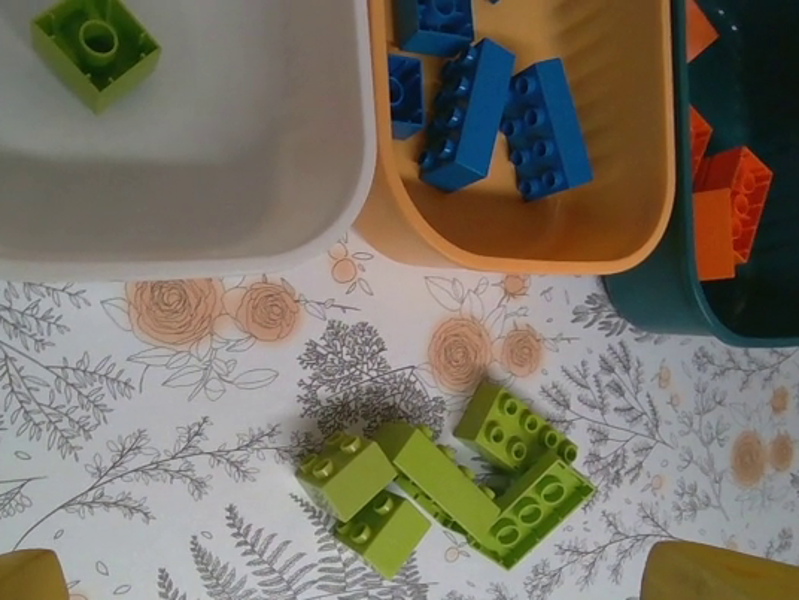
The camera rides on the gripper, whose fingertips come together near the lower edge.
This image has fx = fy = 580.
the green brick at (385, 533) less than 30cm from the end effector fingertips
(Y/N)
Y
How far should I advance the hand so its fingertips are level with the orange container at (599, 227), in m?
0.23m ahead.
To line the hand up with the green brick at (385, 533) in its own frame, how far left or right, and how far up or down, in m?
You'd move 0.02m right and 0.10m down.
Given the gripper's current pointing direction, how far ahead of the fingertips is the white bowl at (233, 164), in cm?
The white bowl at (233, 164): 19cm.
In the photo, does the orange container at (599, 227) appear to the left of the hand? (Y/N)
N
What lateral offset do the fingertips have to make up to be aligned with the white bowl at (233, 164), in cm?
For the white bowl at (233, 164): 5cm left.
